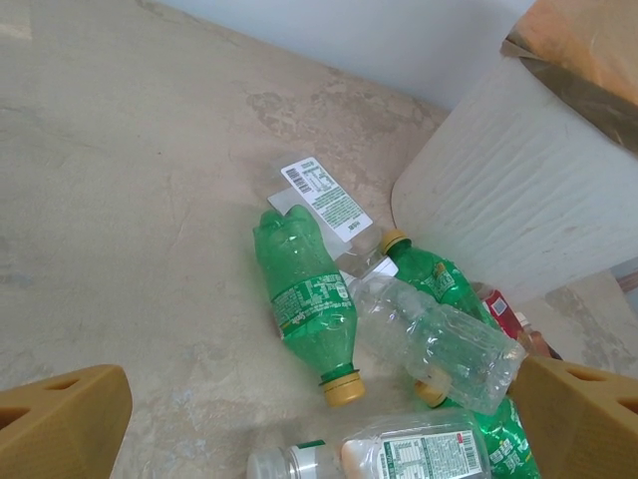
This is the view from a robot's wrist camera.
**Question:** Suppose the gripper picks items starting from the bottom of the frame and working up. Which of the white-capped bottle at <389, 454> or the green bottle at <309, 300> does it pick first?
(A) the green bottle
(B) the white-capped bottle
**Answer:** (B)

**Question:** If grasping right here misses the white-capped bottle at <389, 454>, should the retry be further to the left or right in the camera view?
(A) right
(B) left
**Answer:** (A)

